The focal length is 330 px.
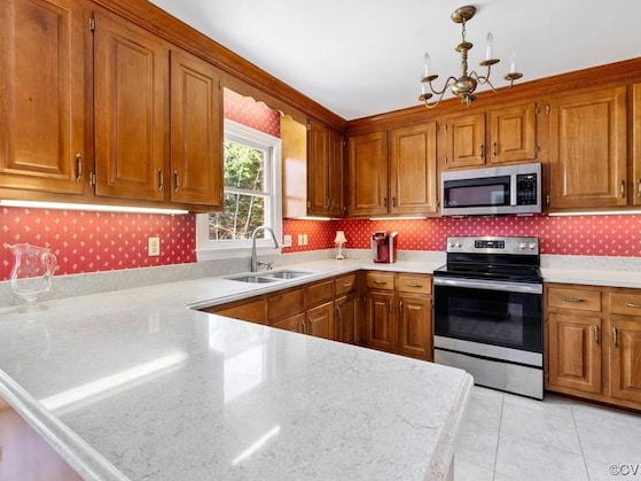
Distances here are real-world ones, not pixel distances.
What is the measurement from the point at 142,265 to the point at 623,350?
3165 mm

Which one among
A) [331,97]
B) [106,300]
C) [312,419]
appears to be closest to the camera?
[312,419]

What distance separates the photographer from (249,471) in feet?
1.51

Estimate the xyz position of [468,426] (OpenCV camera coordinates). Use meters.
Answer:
(0.94, 1.18, 2.14)

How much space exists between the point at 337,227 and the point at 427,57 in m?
2.52

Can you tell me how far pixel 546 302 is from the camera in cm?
248

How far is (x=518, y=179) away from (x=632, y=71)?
98 centimetres

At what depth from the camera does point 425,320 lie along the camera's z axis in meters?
2.90

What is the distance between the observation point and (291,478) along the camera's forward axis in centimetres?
45

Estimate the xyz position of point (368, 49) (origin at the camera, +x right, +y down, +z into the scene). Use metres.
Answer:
(0.31, -1.25, 2.18)

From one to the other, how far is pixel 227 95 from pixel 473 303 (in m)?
2.56

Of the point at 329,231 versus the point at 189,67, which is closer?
the point at 189,67

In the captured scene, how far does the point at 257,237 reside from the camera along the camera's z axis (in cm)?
303

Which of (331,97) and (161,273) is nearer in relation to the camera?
(161,273)

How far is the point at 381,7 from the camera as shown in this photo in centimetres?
178

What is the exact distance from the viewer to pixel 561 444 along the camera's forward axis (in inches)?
76.9

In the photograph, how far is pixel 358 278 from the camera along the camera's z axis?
3.15 metres

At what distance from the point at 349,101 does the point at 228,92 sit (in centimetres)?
108

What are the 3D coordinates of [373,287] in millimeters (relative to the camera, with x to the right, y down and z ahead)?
(492, 440, 3140)

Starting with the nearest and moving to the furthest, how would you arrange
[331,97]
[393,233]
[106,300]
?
[106,300] < [331,97] < [393,233]

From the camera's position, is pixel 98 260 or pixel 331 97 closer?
pixel 98 260

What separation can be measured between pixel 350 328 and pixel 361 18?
2.34 meters

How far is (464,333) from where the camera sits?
107 inches
